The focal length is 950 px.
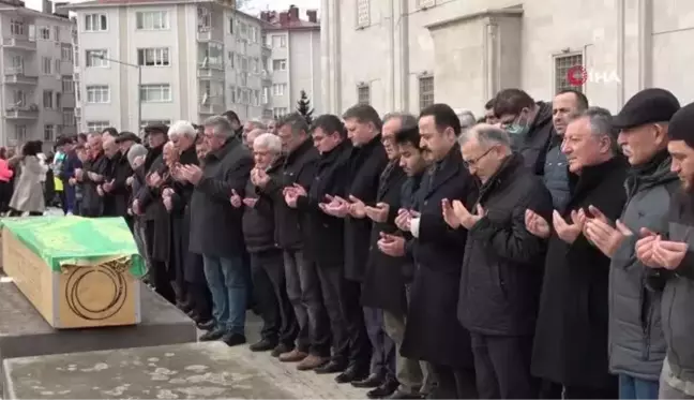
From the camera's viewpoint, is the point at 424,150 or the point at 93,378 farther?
the point at 424,150

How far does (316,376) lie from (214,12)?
65.1 m

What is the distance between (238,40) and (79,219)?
231 feet

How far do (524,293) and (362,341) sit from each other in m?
2.50

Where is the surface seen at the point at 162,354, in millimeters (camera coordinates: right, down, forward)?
(-853, 712, 4406)

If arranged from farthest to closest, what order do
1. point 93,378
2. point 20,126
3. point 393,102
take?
point 20,126, point 393,102, point 93,378

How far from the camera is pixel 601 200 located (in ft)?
15.3

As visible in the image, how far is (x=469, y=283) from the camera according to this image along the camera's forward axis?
204 inches

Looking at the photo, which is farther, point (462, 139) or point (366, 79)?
point (366, 79)

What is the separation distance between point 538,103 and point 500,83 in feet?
45.7

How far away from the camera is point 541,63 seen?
20.1 meters

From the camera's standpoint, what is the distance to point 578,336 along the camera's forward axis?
463 centimetres

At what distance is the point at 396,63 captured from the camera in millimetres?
26750

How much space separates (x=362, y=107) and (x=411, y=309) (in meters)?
1.78

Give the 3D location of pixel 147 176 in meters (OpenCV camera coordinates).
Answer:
(-2.08, -0.25, 9.93)

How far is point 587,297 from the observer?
464cm

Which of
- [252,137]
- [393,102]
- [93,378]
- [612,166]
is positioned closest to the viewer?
[93,378]

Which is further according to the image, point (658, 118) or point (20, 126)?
point (20, 126)

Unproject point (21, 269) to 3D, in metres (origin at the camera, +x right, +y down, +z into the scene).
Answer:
(-2.19, 0.47, 6.42)

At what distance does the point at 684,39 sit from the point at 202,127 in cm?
1047

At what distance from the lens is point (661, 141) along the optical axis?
418 cm

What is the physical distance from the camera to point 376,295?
644 centimetres

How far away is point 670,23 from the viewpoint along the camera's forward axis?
1666 centimetres
